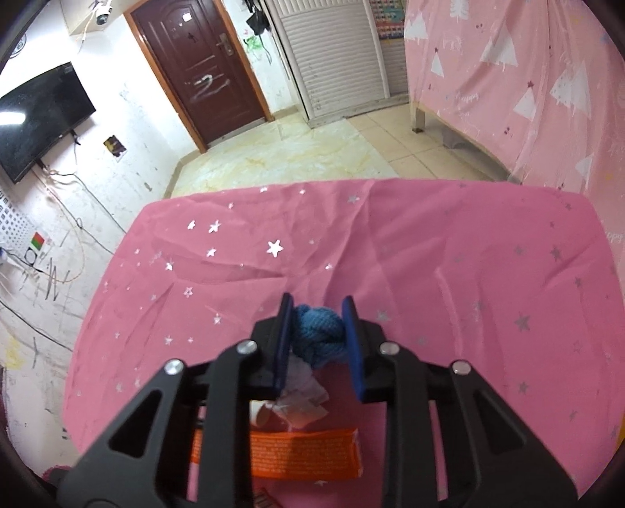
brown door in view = Yes
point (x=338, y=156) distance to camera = 61.7 in
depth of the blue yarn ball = 4.2 in
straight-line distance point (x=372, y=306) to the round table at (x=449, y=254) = 2.4 in
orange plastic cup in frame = No
